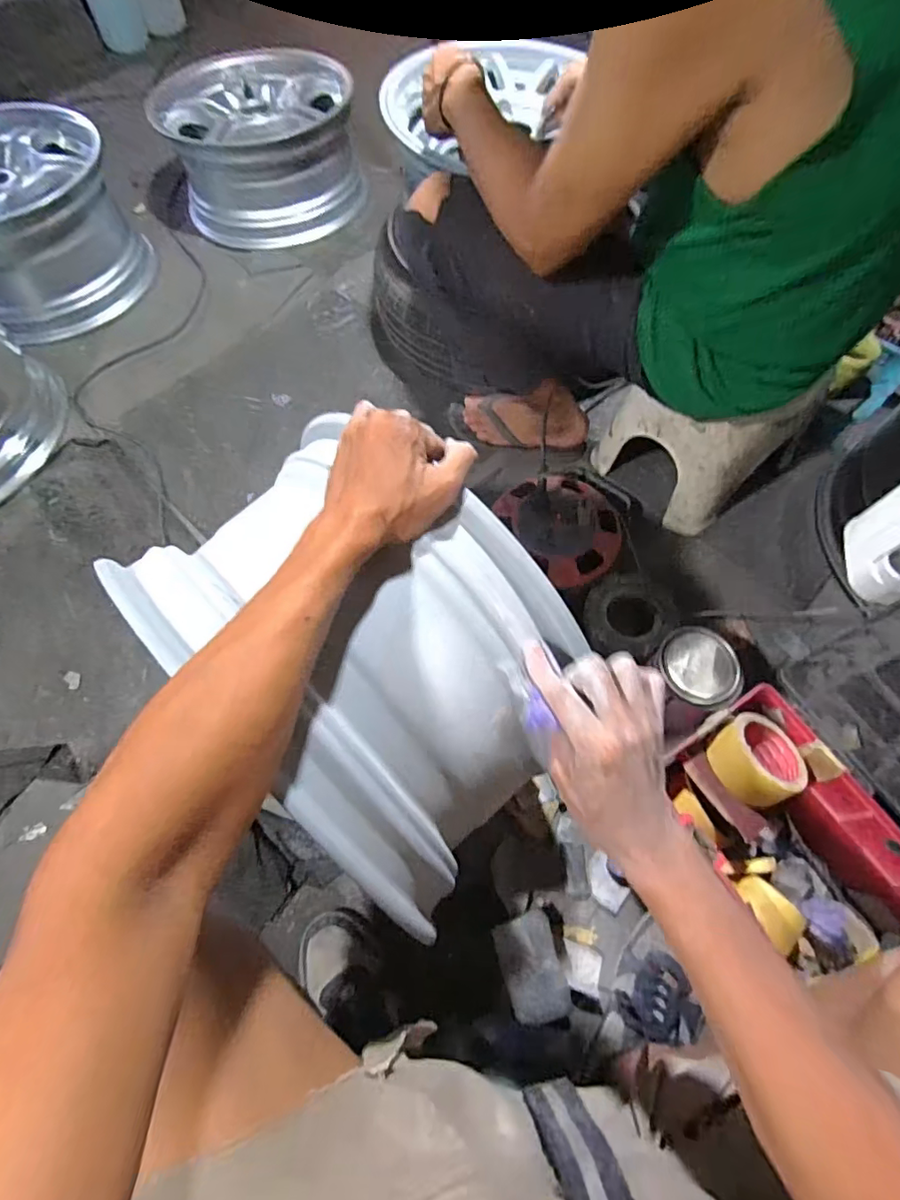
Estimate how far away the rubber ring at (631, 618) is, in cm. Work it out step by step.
Endpoints: (582, 618), (679, 618)
True size ≈ 14.2 cm
Size in the image = 679 - 582 = 97 px
Focal length ≈ 540 px
Depth = focal length × true size / size in the image = 540 × 14.2 / 97 = 79.1 cm
